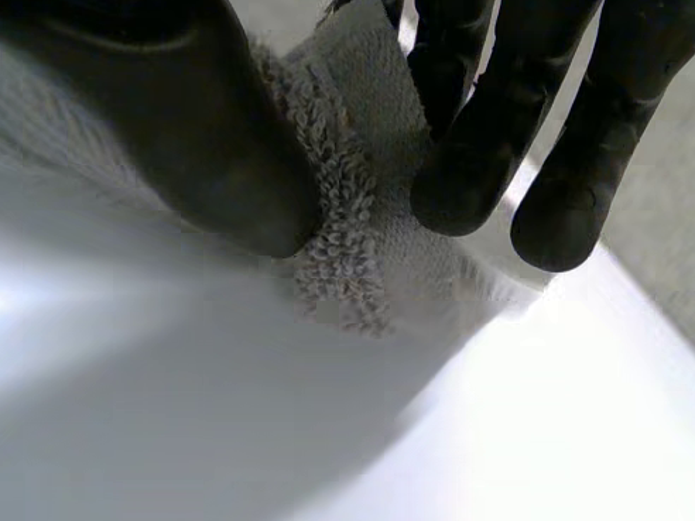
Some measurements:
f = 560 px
Can you tell how far pixel (x=626, y=274) is from the camera (cm)? Reply in plain English.

Pixel (x=626, y=274) appears at a camera distance of 50.5 cm.

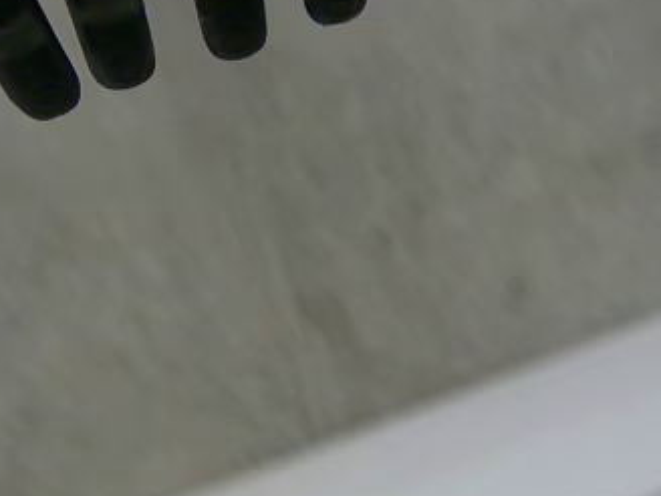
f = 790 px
Can you tell how far pixel (x=631, y=152) is from the camera (cm)? Reply in plain English.

Pixel (x=631, y=152) appears at a camera distance of 75.6 cm.

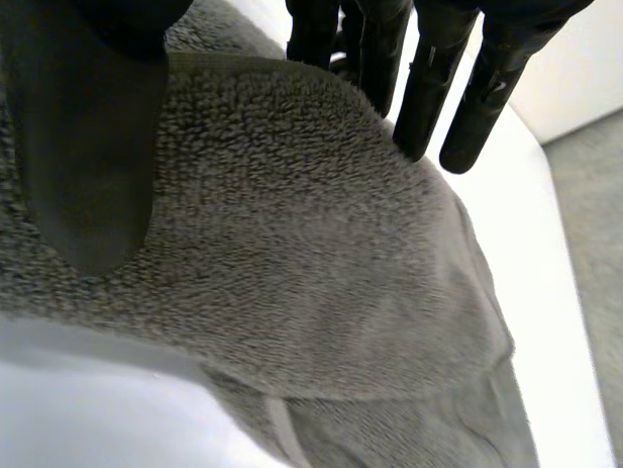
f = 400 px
Can you tell how far pixel (x=580, y=433) is from the camera (cm)? Reply in plain English.

Pixel (x=580, y=433) appears at a camera distance of 46.6 cm.

